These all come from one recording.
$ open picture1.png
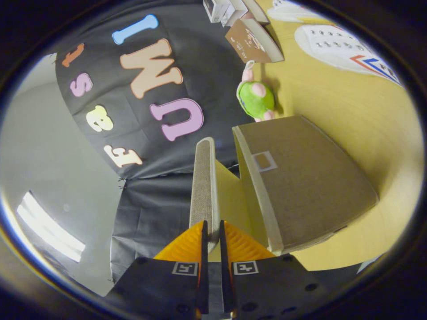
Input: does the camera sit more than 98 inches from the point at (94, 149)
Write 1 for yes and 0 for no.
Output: 0
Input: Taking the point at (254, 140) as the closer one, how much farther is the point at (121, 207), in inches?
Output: Approx. 33.8 inches
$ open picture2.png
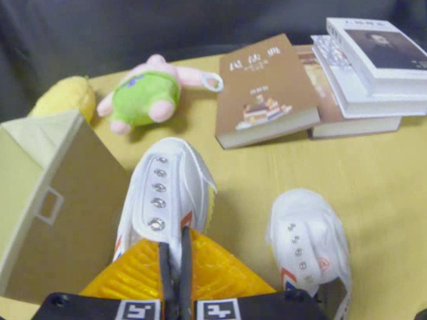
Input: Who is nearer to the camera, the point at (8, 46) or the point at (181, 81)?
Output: The point at (181, 81)
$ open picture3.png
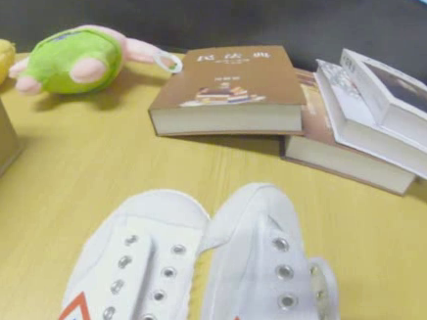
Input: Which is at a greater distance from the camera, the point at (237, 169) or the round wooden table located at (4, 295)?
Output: The point at (237, 169)
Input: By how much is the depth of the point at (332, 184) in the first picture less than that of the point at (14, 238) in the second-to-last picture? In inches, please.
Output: 1.4 inches
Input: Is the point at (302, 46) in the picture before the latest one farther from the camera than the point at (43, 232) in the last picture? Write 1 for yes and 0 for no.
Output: 1
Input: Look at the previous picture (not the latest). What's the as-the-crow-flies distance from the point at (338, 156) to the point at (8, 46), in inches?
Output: Approx. 43.4 inches
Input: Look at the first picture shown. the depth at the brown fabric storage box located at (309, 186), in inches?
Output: Approx. 5.5 inches
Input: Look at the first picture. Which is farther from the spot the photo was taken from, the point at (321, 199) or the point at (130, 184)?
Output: The point at (130, 184)
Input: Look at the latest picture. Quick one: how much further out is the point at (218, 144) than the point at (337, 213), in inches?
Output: Approx. 2.1 inches
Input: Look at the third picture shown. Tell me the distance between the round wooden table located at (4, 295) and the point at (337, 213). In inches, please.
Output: Approx. 12.5 inches
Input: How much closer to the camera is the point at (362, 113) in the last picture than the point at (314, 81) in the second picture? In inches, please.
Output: 3.0 inches
